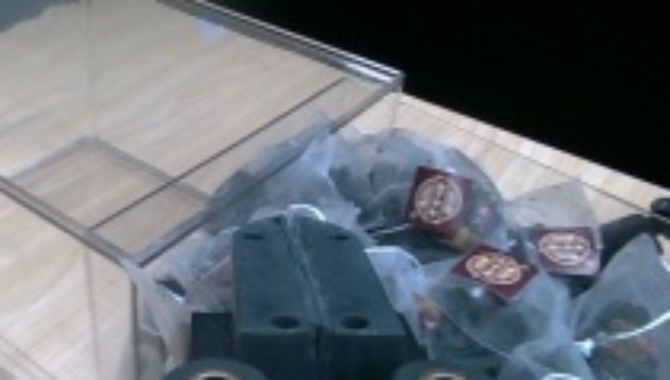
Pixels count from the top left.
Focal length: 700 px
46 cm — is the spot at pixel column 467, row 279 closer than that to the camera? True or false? True.
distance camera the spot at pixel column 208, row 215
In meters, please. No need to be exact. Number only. 0.20
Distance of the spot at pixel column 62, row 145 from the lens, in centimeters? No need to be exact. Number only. 39
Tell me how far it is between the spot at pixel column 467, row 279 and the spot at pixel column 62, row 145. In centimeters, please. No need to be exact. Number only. 27
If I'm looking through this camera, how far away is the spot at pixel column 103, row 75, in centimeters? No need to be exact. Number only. 38
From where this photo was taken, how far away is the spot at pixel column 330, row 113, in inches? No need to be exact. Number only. 10
